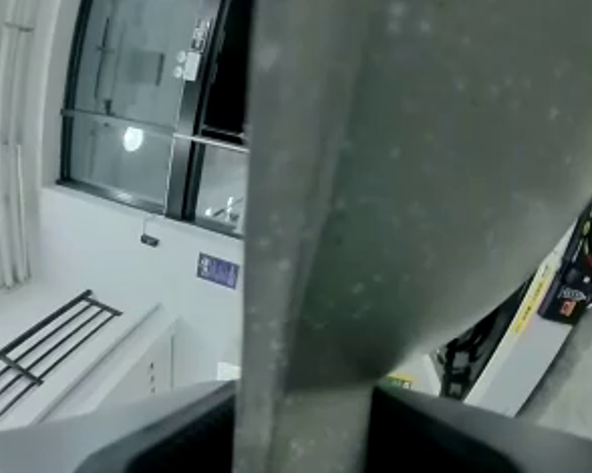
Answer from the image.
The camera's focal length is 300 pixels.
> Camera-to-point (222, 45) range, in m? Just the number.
2.66
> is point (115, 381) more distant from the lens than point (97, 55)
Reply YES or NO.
NO
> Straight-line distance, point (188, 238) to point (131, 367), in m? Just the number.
1.39
